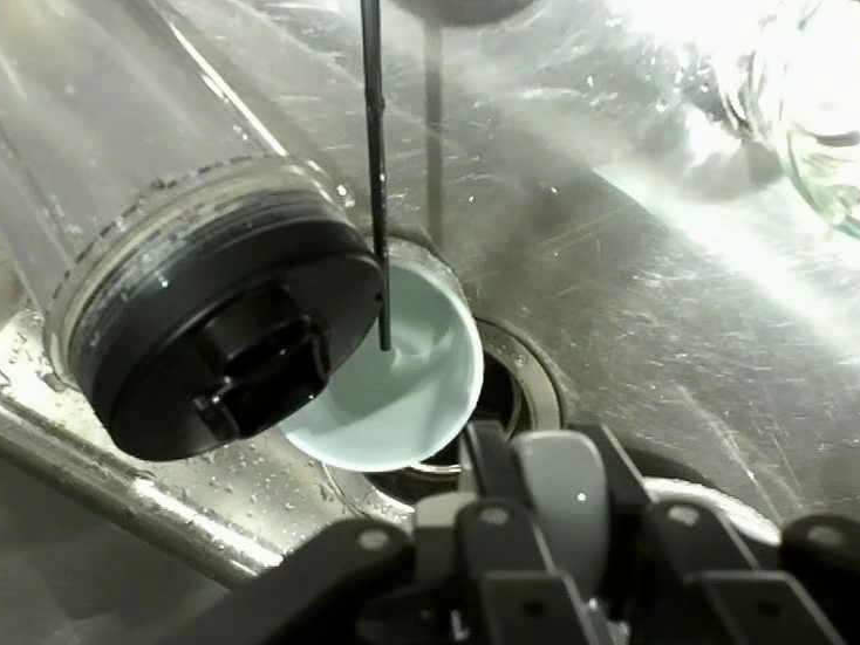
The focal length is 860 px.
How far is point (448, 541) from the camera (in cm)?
12.5
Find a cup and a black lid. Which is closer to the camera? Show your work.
Cup: pixel (390, 411), depth ≈ 37.0 cm
Black lid: pixel (209, 350), depth ≈ 22.4 cm
Comparison: 22.4 < 37.0
Closer: black lid
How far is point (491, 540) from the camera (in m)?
0.121
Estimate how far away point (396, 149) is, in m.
0.364
